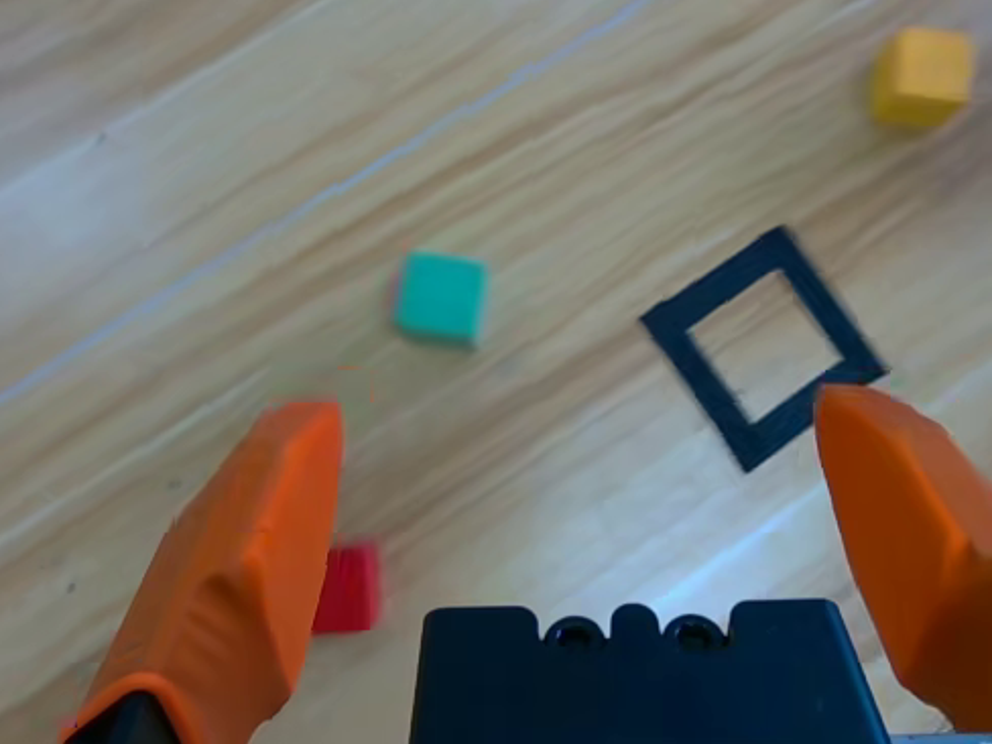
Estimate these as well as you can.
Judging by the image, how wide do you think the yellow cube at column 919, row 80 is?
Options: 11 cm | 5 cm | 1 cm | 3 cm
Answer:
5 cm
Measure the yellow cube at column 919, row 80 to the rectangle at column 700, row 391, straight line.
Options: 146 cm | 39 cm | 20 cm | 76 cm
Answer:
20 cm
